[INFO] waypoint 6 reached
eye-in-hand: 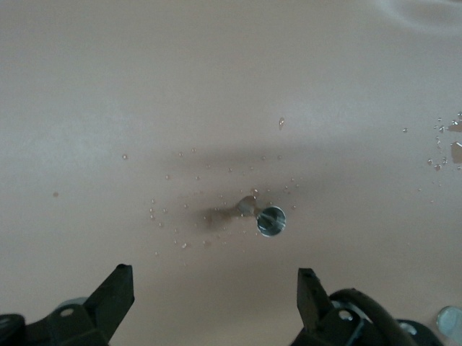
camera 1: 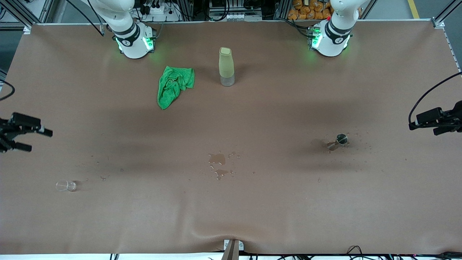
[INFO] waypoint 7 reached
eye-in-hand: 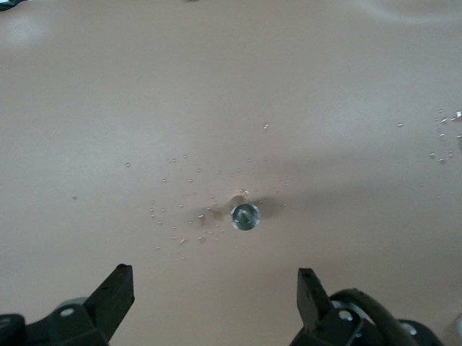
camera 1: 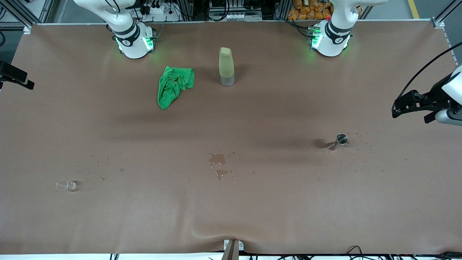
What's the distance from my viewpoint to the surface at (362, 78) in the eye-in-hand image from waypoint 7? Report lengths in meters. The depth is 0.58 metres.
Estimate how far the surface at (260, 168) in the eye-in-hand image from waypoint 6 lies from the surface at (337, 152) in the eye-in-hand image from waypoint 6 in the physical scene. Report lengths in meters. About 0.17 metres.
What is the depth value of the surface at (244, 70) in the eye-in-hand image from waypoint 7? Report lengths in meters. 0.57 metres, roughly.
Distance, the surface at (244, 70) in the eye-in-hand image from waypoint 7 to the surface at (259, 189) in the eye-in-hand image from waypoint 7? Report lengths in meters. About 0.25 metres apart.
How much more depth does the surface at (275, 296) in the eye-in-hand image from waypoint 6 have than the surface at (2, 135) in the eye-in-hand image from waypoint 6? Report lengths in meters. It's 0.14 metres deeper.
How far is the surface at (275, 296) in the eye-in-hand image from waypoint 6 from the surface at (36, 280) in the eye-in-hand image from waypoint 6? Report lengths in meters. Roughly 0.44 metres.
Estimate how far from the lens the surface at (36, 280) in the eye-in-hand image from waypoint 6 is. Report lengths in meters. The surface at (36, 280) in the eye-in-hand image from waypoint 6 sits about 0.47 metres away.
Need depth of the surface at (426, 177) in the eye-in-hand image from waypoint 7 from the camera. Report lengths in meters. Close to 0.61 metres.
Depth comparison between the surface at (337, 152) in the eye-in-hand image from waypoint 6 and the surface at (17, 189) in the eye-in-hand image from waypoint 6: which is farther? The surface at (337, 152) in the eye-in-hand image from waypoint 6, by depth.
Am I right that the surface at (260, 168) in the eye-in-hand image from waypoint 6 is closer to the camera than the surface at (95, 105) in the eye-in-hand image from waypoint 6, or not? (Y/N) N
